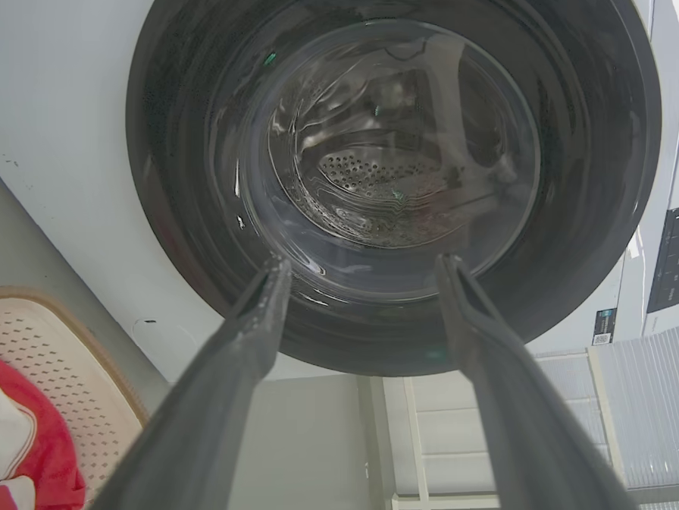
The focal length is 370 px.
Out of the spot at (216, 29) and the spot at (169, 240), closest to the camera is the spot at (216, 29).
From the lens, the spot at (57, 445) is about 0.460 m away.
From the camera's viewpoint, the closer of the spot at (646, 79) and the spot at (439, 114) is the spot at (646, 79).
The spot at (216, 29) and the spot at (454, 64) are 0.206 m apart.
